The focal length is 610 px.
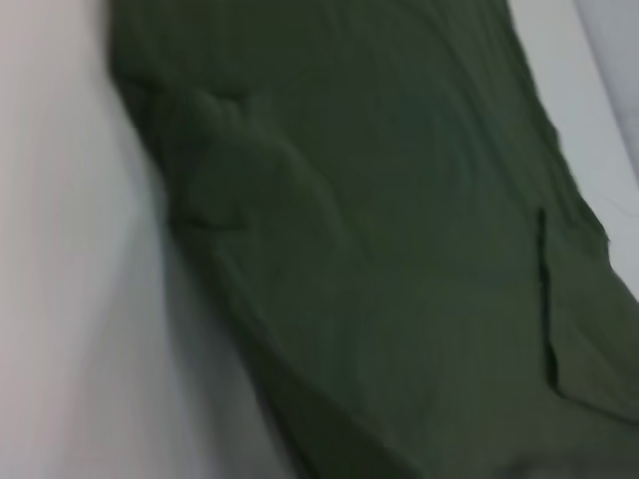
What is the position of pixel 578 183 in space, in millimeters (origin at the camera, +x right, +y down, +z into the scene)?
(281, -63, 649)

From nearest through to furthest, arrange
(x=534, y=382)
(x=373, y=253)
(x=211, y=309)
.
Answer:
(x=211, y=309) → (x=373, y=253) → (x=534, y=382)

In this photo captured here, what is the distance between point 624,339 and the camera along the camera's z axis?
548 mm

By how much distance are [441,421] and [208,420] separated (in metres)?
0.146

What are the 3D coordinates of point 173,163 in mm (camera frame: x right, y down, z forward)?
(-55, -31, 239)

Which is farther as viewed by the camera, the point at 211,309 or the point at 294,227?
the point at 294,227

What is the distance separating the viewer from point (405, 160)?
0.389 m

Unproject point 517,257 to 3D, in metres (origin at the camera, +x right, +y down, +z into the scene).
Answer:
(0.154, 0.011, 0.459)

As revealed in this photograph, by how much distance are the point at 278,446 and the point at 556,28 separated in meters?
0.785

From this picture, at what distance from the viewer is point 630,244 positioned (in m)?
0.714

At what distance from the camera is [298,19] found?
1.168 feet

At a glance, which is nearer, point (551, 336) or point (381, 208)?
point (381, 208)

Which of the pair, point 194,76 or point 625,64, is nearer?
point 194,76

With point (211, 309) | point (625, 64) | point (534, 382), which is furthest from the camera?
point (625, 64)

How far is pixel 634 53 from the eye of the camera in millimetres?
916

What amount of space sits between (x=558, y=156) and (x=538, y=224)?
132 millimetres

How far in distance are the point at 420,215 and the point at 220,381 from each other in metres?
0.195

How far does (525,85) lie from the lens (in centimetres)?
63.0

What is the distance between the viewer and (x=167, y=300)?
22.1 centimetres

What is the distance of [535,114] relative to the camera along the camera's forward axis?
24.35 inches

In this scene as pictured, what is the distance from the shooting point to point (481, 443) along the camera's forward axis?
0.336 metres

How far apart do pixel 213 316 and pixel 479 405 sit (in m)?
0.188

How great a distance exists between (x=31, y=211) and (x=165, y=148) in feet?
0.199
